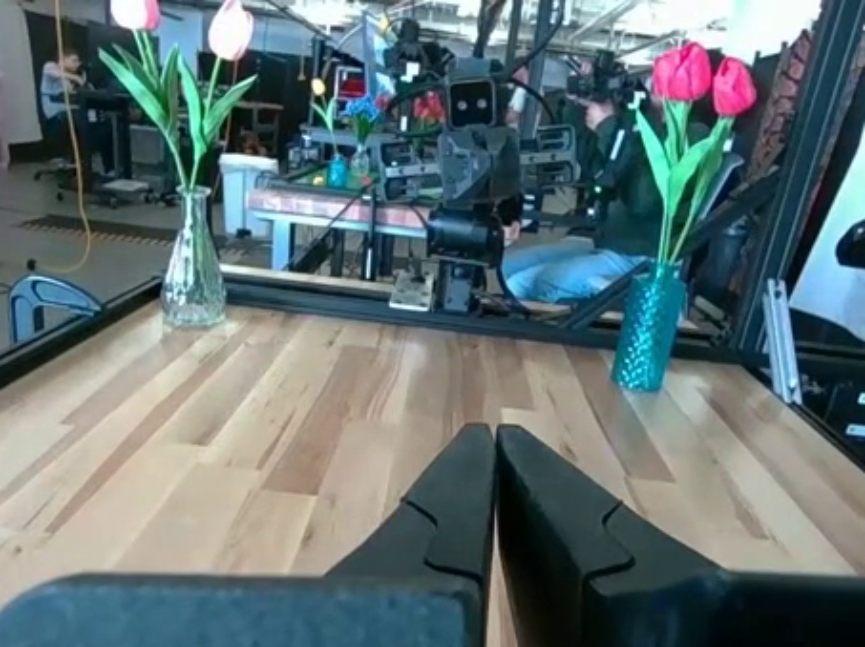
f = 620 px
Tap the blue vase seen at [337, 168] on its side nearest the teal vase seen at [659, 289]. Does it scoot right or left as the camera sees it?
Left
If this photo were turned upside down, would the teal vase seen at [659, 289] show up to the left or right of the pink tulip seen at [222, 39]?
Left
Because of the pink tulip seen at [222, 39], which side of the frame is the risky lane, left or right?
Left
